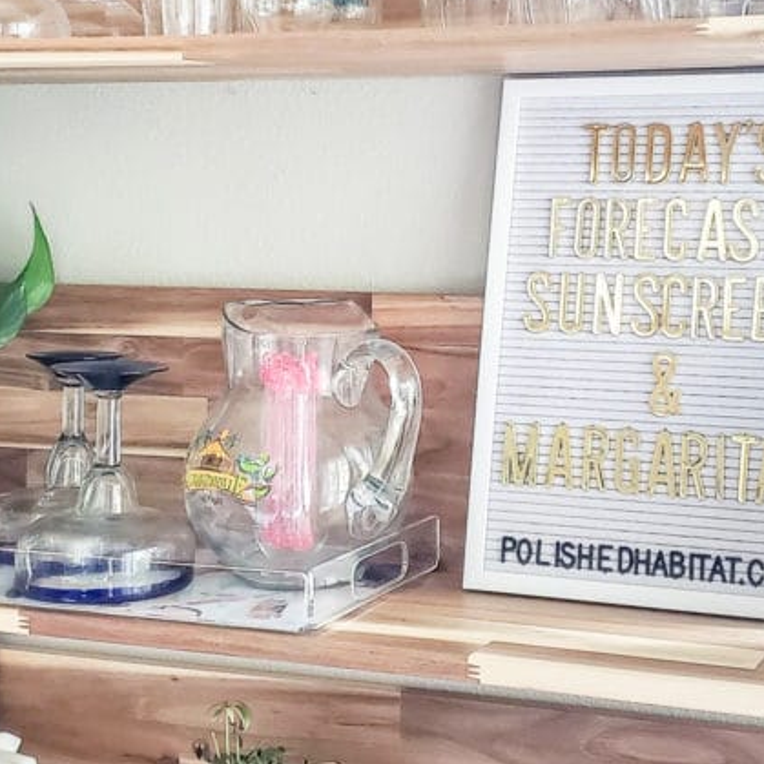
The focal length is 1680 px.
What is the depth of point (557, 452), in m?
1.462
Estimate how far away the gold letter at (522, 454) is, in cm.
147.8
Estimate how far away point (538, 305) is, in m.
1.487
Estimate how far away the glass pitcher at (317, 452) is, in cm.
141.4
